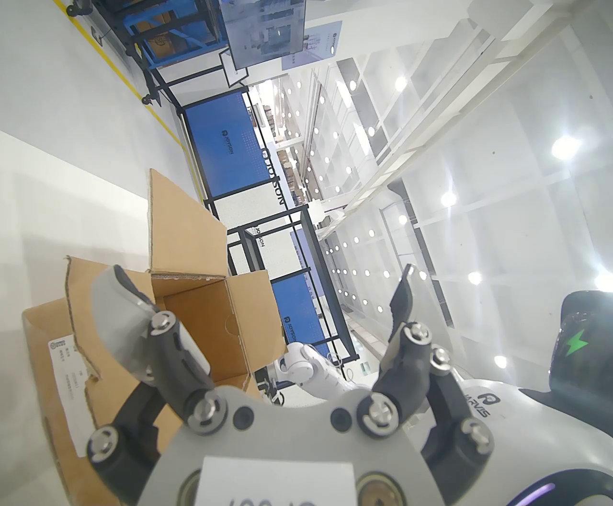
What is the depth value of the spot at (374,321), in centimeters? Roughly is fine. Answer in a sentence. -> Looking through the camera, the spot at (374,321) is about 675 centimeters away.
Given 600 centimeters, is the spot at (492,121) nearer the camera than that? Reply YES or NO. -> YES
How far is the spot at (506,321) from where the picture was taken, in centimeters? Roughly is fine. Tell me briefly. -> The spot at (506,321) is at a depth of 408 centimeters.
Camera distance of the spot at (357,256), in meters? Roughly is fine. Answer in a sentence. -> Looking through the camera, the spot at (357,256) is about 6.89 meters away.
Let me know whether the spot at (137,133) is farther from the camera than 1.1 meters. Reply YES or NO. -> YES
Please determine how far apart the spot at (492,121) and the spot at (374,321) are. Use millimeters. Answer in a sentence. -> A straight line from the spot at (492,121) to the spot at (374,321) would be 5323 millimeters long.
